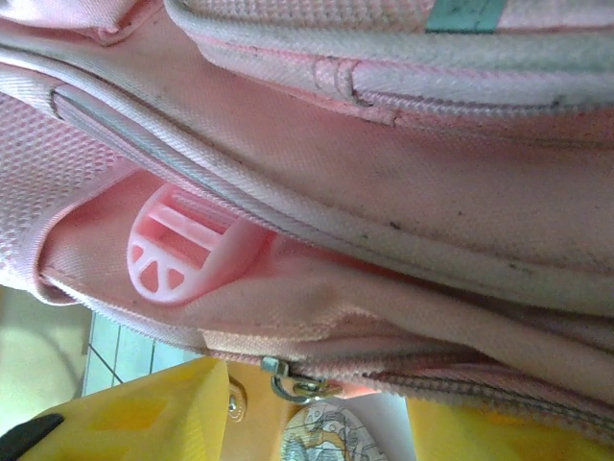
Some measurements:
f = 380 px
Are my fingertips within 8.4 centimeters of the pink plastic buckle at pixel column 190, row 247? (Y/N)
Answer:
Y
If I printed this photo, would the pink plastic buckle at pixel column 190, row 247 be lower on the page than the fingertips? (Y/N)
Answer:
N
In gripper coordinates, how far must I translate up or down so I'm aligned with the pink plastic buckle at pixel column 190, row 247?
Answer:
2.8 centimeters up
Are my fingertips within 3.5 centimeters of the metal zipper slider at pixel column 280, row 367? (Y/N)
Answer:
Y
